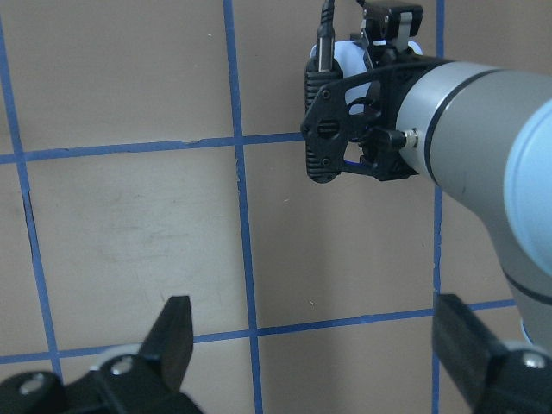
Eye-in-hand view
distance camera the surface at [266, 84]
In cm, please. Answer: 45.4 centimeters
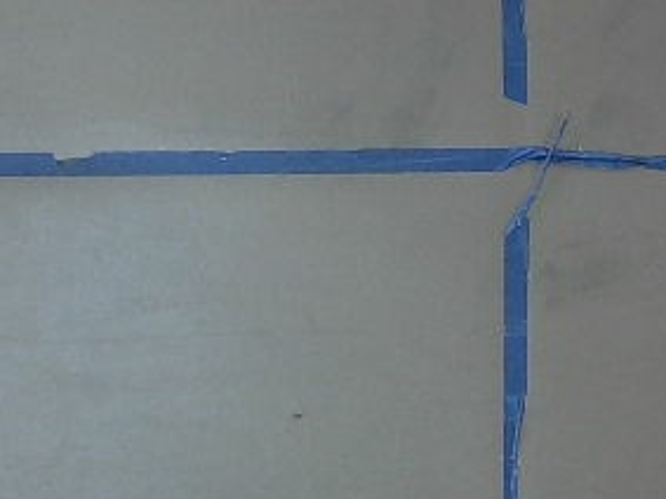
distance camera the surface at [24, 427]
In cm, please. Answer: 49.0 centimeters
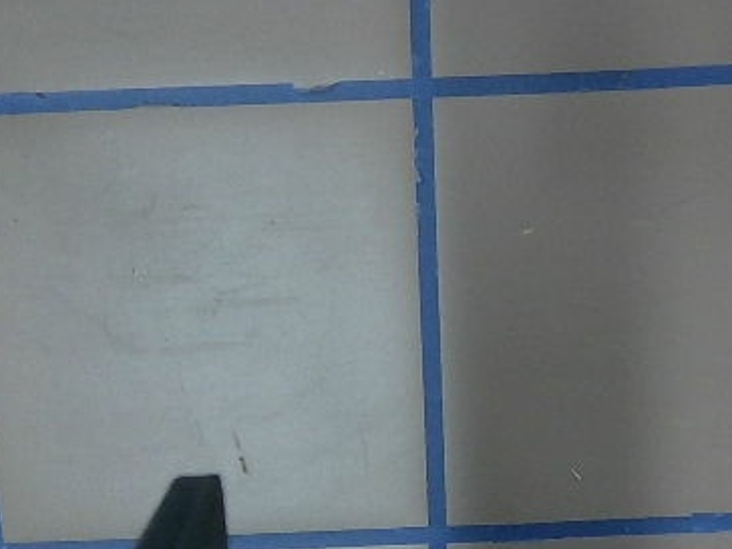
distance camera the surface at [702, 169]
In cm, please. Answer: 46.2 centimeters
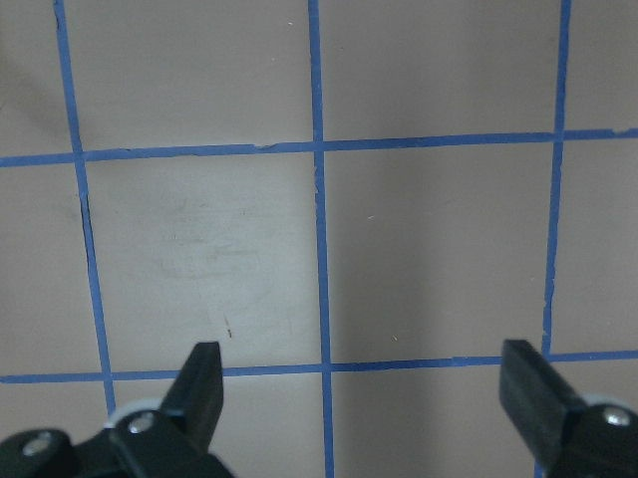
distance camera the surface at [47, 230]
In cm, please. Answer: 47.9 centimeters
